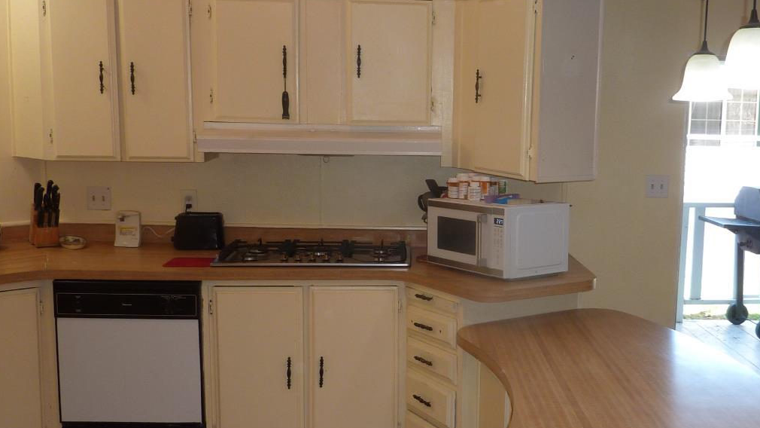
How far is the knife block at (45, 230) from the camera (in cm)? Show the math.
Endpoints: (37, 215), (37, 247)
True size ≈ 16.5 cm
Size in pixels = 247 - 215 = 32 px
Focal length ≈ 820 px
Depth = focal length * true size / size in pixels = 820 * 16.5 / 32 = 422.8 cm
